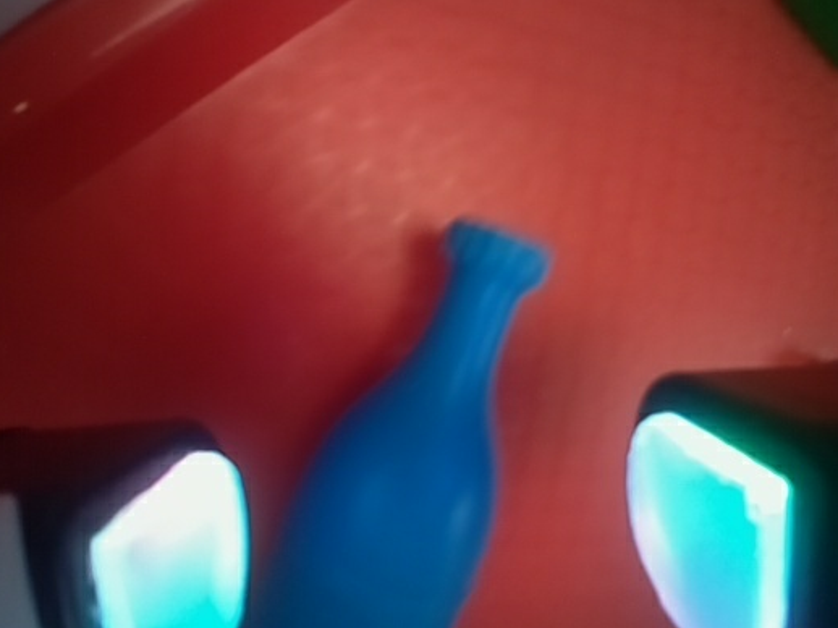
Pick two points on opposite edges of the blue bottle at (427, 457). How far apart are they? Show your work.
Actual size ≈ 2.7 cm
Edges: (339, 422), (494, 485)
Size in the image = √((494 − 339)² + (485 − 422)²) = 167 px
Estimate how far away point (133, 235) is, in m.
0.089
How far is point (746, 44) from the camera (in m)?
0.119
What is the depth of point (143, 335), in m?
0.091
